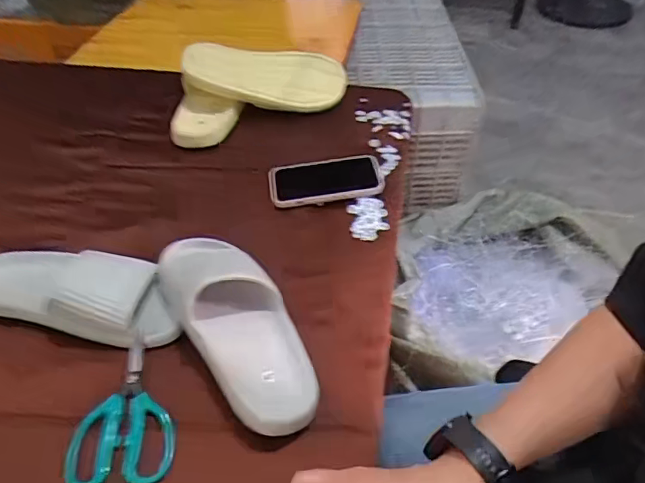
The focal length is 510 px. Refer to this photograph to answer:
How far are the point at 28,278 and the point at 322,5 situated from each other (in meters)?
0.999

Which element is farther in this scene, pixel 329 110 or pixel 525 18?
pixel 525 18

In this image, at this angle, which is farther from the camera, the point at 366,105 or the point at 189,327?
the point at 366,105

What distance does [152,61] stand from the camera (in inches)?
51.36

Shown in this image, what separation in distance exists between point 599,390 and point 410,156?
2.492 ft

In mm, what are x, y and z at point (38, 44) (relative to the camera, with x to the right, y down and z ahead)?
(-713, -493, 1276)

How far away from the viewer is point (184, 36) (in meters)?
1.214

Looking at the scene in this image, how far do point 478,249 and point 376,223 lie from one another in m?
0.495

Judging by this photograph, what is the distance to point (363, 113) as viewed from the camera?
81.6 cm

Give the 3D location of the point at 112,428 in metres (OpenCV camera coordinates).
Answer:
(-0.196, 0.175, 0.474)

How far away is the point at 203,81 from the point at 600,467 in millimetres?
696

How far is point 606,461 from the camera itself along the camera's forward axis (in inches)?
14.65

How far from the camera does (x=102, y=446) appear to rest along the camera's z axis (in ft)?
1.528

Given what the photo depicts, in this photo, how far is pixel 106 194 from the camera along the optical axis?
71.0 cm

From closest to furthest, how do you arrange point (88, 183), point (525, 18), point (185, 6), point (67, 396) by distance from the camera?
point (67, 396) < point (88, 183) < point (185, 6) < point (525, 18)

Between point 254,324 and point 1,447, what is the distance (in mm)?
263

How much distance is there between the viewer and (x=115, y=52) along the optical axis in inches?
50.75

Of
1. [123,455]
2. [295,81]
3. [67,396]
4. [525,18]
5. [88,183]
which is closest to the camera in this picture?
[123,455]

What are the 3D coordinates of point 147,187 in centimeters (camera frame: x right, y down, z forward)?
(-25.0, -7.6, 72.5)

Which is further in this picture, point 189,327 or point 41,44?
point 41,44

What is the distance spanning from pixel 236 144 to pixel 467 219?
56.8 cm

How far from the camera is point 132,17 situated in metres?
1.156

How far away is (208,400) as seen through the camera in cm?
50.4
